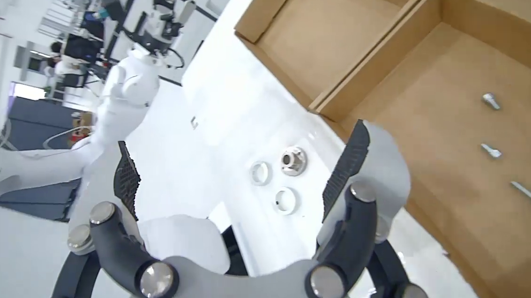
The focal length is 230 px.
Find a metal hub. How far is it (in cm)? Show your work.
Location: (294, 161)
Edge pixels: (293, 146), (293, 176)
Size in the image = 176 - 146 = 30 px
Physical size ≈ 5.5 cm
Distance from the camera = focal length × physical size / size in the image = 230 × 5.5 / 30 = 42.2 cm
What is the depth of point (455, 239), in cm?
23.6
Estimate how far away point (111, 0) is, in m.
0.393
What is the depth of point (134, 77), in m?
0.498
